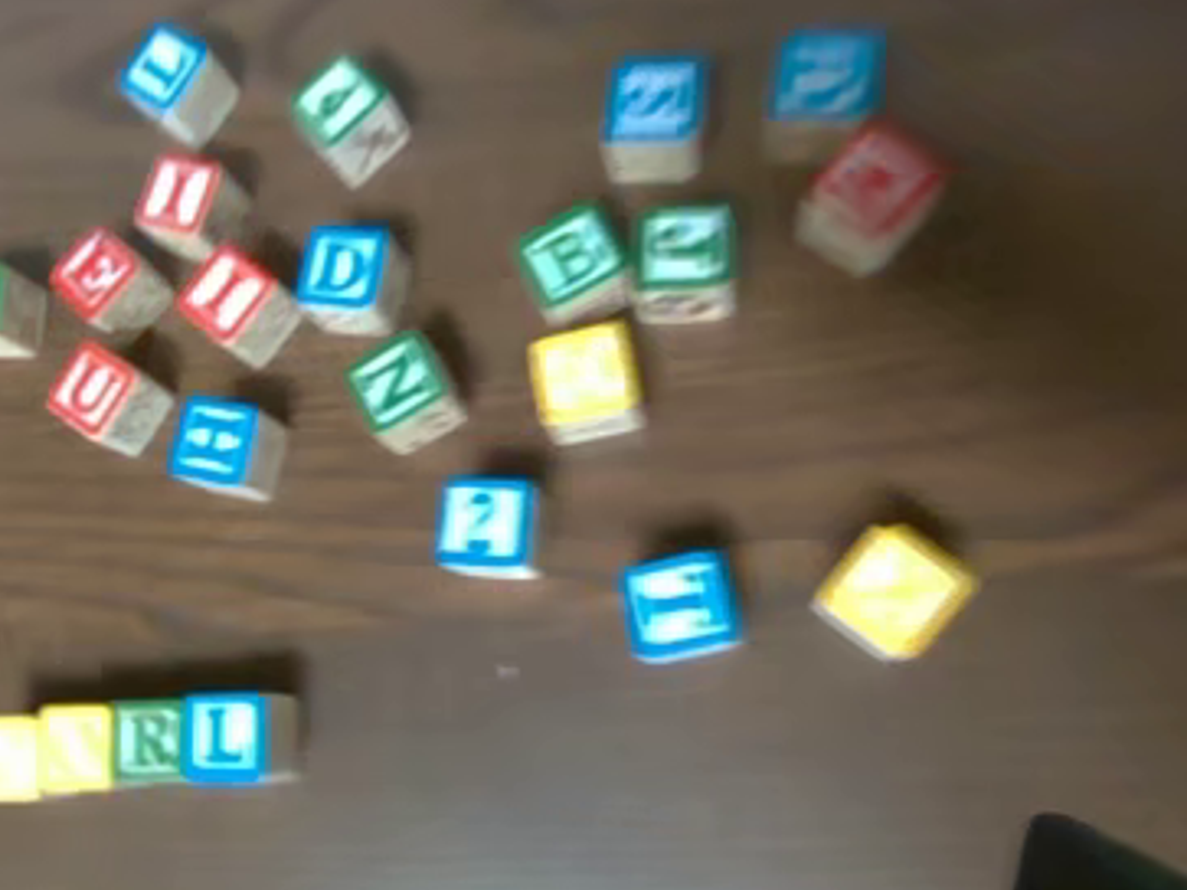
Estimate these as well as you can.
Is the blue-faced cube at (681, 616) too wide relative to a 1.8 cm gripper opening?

Yes

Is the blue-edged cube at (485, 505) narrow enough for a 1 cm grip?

No

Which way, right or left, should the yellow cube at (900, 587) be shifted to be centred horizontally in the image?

Left

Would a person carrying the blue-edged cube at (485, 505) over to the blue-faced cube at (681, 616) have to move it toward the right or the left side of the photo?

Right

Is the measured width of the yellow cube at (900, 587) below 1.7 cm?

No

